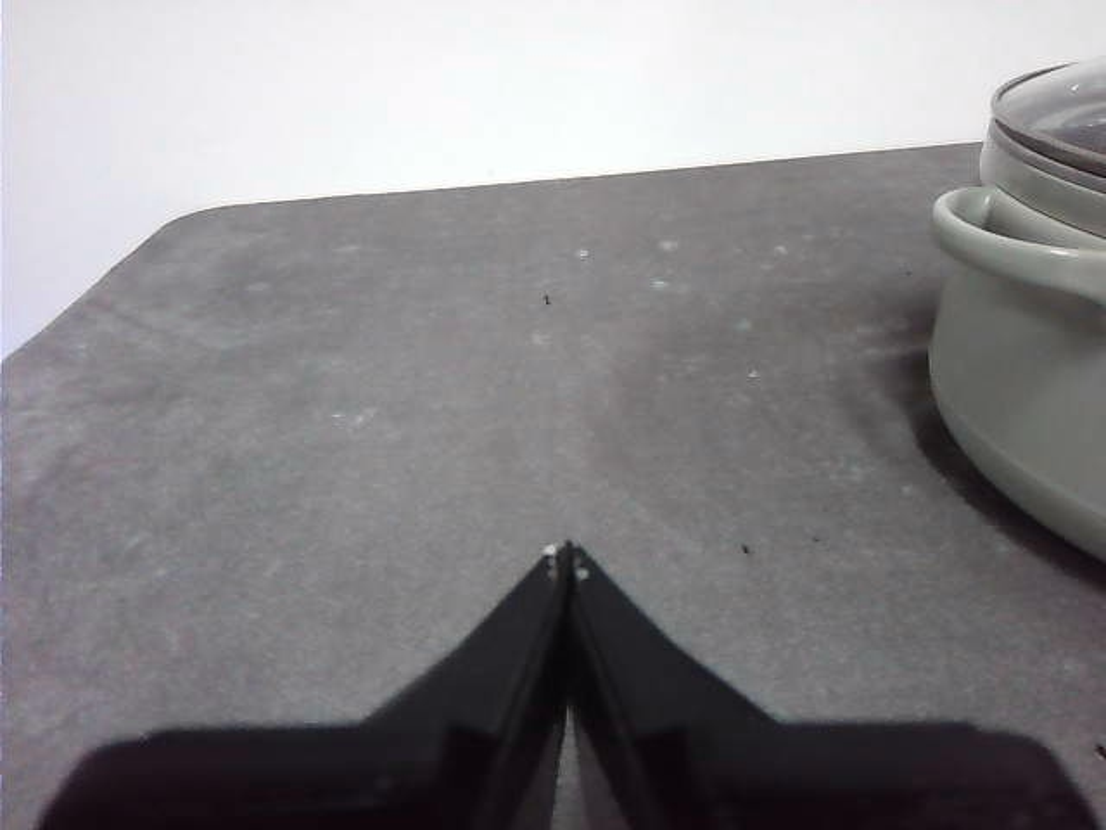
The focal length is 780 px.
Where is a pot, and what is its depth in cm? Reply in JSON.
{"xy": [1020, 332], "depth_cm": 26.4}
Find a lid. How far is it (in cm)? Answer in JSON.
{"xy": [1049, 111], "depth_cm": 31.7}
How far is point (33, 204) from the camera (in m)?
0.726
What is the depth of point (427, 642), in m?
0.280
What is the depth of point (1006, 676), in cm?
24.9
